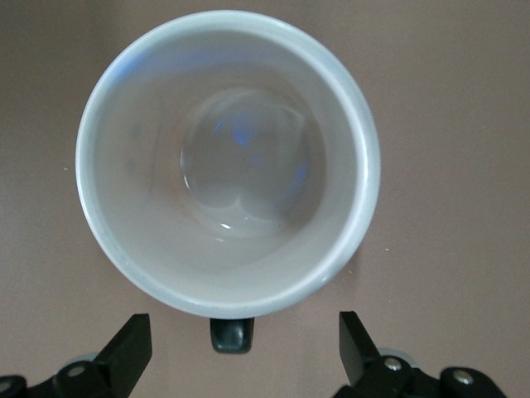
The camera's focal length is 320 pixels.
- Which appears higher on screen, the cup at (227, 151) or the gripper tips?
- the cup at (227, 151)
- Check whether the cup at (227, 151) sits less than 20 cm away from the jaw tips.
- yes
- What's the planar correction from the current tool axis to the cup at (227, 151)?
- 1.2 cm to the left / 8.5 cm up
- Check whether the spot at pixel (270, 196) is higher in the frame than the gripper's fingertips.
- yes
